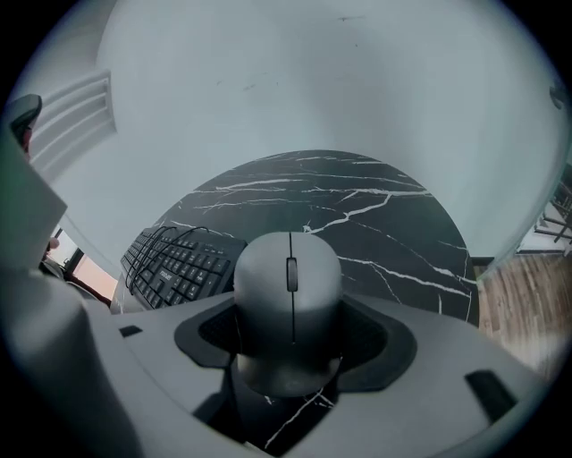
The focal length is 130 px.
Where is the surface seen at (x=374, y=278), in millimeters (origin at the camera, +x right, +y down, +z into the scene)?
(86, 51, 117)

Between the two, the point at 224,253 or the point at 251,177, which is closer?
the point at 224,253

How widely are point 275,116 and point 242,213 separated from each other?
1.316 ft

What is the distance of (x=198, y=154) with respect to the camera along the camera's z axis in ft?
2.044

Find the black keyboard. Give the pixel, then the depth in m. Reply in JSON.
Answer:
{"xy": [178, 263], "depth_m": 0.166}

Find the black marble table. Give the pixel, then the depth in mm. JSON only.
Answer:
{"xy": [384, 215], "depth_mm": 168}

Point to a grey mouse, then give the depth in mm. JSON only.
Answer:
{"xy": [288, 295], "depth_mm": 74}

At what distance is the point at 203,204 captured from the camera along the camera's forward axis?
36.0 cm

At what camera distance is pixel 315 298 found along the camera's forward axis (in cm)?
7.5

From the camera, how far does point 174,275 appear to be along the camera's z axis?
15.0 cm

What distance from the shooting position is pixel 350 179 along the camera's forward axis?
0.825 feet

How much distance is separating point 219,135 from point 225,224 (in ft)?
1.763

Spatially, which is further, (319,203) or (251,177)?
(251,177)

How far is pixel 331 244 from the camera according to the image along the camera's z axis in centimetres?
16.0

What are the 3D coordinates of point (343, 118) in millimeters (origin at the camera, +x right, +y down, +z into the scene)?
(177, -349, 345)

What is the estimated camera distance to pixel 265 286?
0.076m

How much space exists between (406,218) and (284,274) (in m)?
0.186

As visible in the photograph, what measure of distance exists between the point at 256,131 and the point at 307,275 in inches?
22.92

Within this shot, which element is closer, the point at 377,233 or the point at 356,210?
the point at 377,233

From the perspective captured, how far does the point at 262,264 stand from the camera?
0.270 feet
